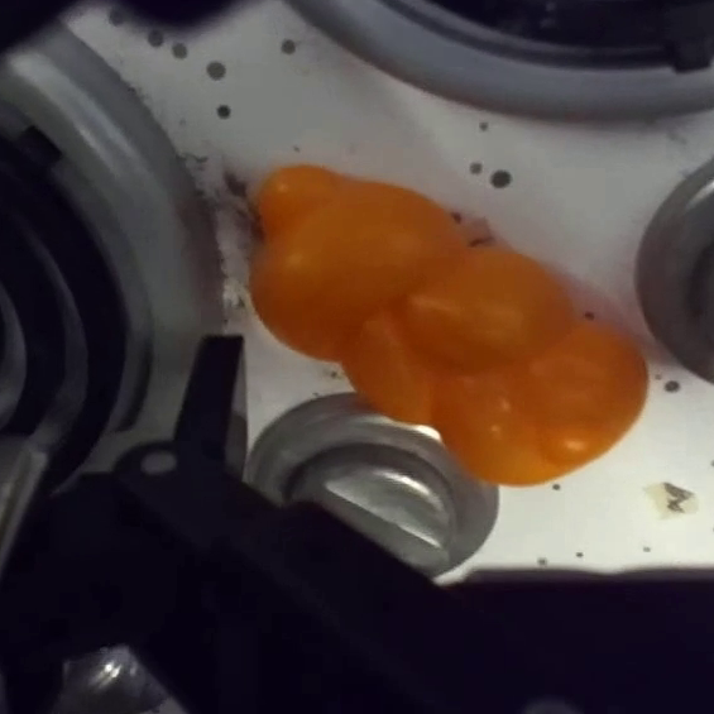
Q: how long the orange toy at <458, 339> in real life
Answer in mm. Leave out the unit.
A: 76
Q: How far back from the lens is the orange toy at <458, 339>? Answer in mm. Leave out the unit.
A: 153
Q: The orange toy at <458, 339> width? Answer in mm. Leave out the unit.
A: 34
